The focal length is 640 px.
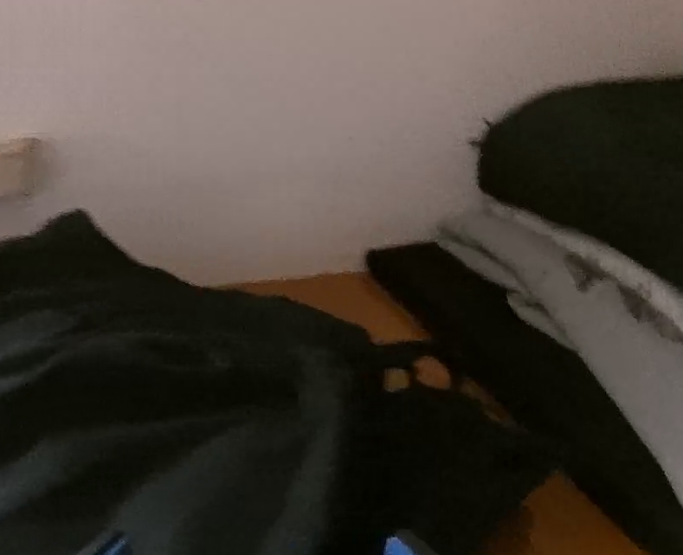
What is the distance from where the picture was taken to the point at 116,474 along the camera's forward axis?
0.165m

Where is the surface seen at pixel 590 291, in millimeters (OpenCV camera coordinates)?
(149, 4, 367)

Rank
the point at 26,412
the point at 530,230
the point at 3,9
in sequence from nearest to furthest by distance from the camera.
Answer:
the point at 26,412 → the point at 3,9 → the point at 530,230

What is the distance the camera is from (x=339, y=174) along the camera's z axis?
1.538 ft

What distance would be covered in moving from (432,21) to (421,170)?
117 mm

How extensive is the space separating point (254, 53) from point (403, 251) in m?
0.185

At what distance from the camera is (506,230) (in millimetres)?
451

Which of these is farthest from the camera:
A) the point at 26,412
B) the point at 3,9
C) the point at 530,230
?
the point at 530,230

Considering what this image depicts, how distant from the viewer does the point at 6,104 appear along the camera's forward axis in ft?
1.172

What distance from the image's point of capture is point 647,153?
0.368m

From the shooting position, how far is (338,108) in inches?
17.83

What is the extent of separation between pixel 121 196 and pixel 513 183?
0.273m

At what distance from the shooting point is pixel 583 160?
39.6 cm

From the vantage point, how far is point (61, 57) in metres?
0.364

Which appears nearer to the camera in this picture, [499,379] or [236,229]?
[499,379]

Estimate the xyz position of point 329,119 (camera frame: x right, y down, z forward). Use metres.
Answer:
(-0.007, -0.113, 0.453)

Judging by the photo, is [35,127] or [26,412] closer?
[26,412]

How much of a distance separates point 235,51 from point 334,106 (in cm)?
8.1

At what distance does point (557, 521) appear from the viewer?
0.254m

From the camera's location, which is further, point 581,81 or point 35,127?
point 581,81

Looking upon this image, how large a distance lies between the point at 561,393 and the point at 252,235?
24.0 cm

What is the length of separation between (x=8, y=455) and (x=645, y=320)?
0.321 metres

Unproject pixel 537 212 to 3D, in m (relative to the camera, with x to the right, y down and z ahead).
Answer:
(0.136, -0.048, 0.436)
